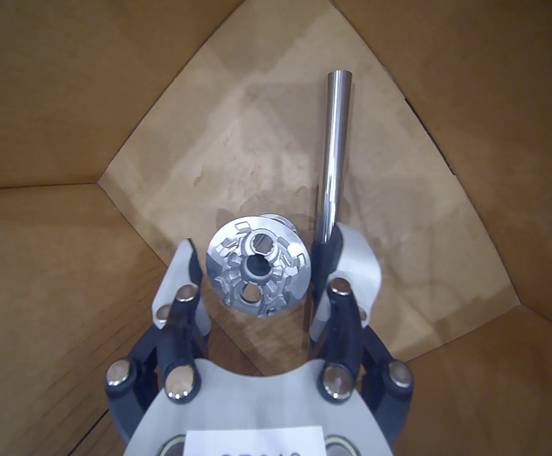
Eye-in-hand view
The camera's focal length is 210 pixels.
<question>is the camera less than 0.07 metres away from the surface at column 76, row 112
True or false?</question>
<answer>false</answer>
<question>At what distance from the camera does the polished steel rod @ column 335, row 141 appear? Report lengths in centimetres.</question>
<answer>12.7 centimetres</answer>
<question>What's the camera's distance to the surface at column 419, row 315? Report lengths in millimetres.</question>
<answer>169 millimetres</answer>
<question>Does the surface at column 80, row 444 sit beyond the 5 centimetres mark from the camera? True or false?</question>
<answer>true</answer>
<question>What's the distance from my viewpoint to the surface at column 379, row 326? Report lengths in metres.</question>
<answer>0.177 metres</answer>
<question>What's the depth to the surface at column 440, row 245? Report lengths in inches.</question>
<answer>6.1 inches</answer>
